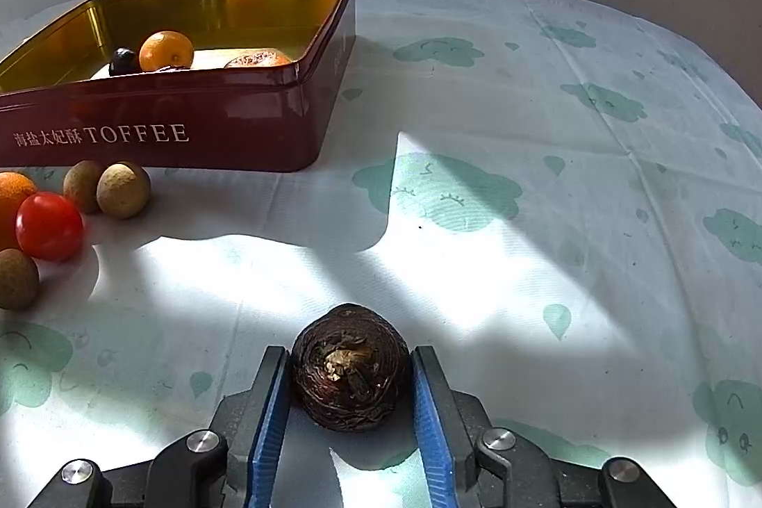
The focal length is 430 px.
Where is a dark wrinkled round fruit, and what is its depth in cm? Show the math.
Pixel: (349, 358)
Endpoints: (317, 319), (383, 419)
Size in pixels = sqrt((383 - 317)^2 + (419 - 319)^2) = 120 px
True size: about 3.3 cm
Depth = focal length * true size / size in pixels = 430 * 3.3 / 120 = 11.8 cm
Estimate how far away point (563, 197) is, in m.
0.177
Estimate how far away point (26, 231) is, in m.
0.137
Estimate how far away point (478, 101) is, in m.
0.228
